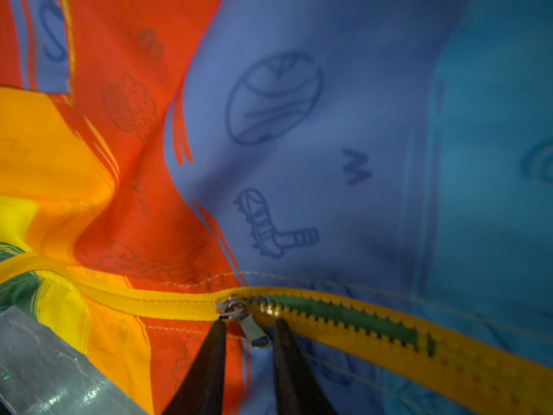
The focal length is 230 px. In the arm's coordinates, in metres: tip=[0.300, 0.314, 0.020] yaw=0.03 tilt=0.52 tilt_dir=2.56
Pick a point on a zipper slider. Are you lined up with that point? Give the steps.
Zipper slider: pixel (232, 309)
Spot straight below the gripper: (245, 332)
Offset right in the picture ~ -0.005 m
Offset up in the picture ~ 0.008 m
Picture right, in the arm's axes = (cos(yaw), sin(yaw)) = (cos(0.03), sin(0.03)) = (1.000, 0.030)
Picture up, in the arm's axes = (-sin(yaw), cos(yaw)) = (-0.030, 1.000)
Move = offset right * picture right + offset up * picture up = -0.005 * (1.000, 0.030) + 0.008 * (-0.030, 1.000) = (-0.005, 0.008) m
New position = tip + move = (0.300, 0.314) + (-0.005, 0.008) = (0.295, 0.322) m
Length of the move = sqrt((-0.005)**2 + 0.008**2) = 0.009 m
Lined up (within 0.02 m)? 0.009 < 0.02, so yes
